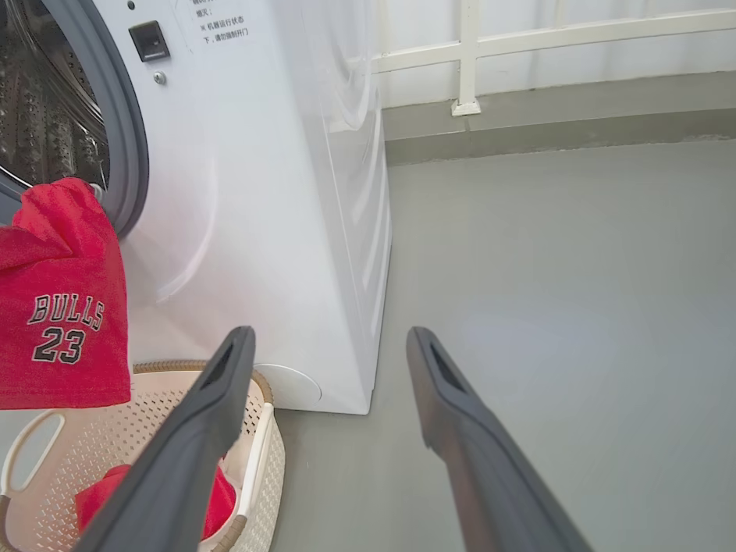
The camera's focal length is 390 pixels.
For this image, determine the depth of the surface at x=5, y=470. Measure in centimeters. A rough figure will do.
Estimated at 34 cm.
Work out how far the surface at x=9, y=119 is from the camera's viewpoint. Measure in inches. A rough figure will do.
Its depth is about 18 in.
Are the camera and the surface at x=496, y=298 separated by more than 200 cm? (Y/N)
N
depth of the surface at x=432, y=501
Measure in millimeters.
The depth is 425 mm.
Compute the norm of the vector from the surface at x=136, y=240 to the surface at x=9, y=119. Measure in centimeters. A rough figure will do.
Straight line: 35 cm.
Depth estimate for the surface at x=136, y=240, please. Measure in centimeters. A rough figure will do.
I'd estimate 36 cm.
